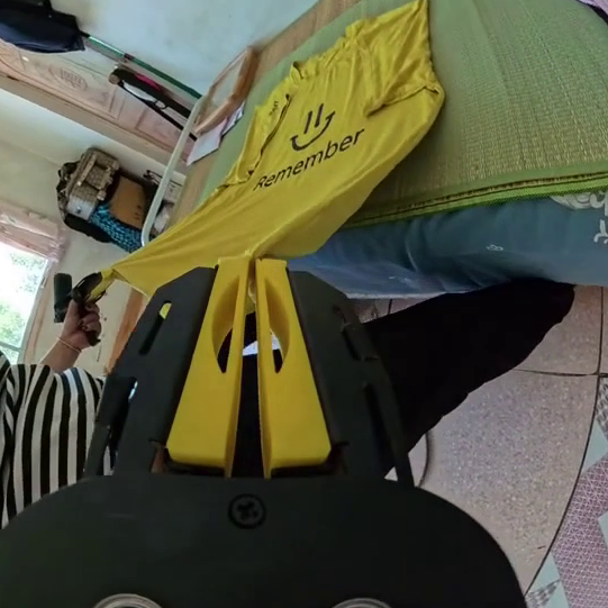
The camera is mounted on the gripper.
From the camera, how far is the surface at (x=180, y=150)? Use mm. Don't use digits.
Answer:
One thousand four hundred eighty-one millimetres.
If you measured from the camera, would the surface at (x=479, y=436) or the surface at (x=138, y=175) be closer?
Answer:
The surface at (x=479, y=436).
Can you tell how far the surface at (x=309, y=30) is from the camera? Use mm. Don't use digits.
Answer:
Nine hundred fifty-two millimetres.
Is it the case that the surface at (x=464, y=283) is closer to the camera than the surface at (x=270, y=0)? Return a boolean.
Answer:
True
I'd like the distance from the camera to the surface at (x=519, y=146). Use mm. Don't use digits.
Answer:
Three hundred thirty-six millimetres.
